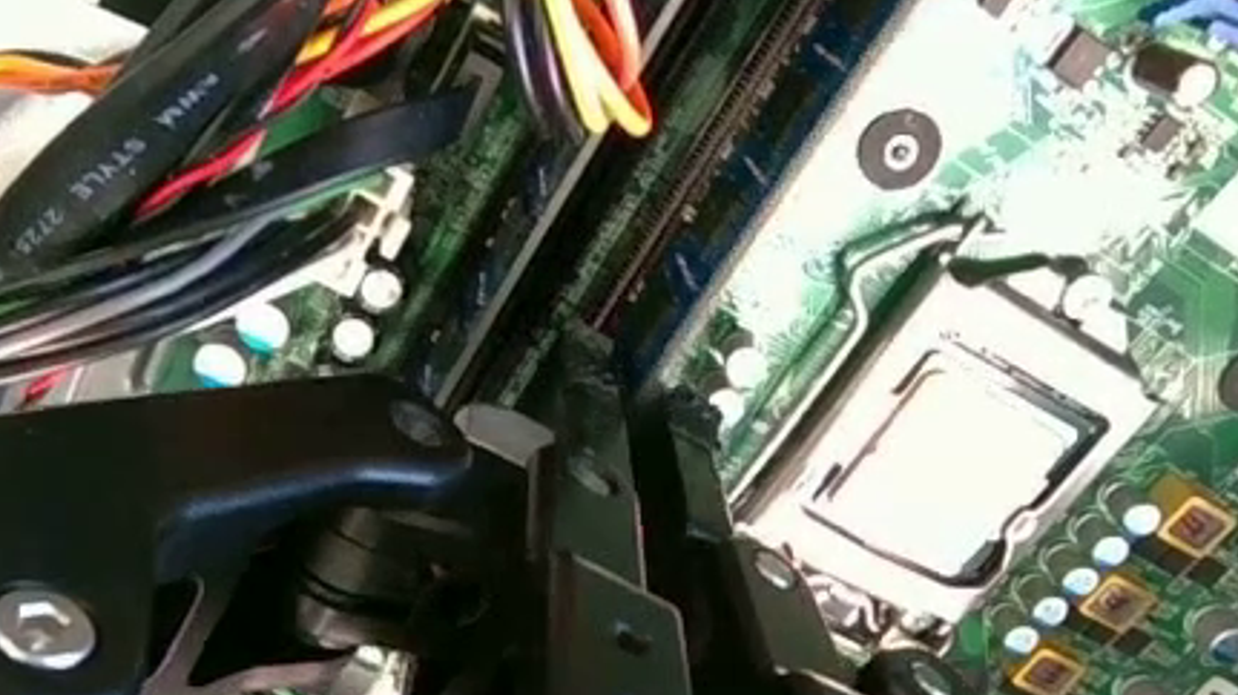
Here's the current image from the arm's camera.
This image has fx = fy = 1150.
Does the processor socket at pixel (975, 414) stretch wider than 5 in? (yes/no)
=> No
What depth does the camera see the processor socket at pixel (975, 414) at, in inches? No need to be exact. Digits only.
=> 7
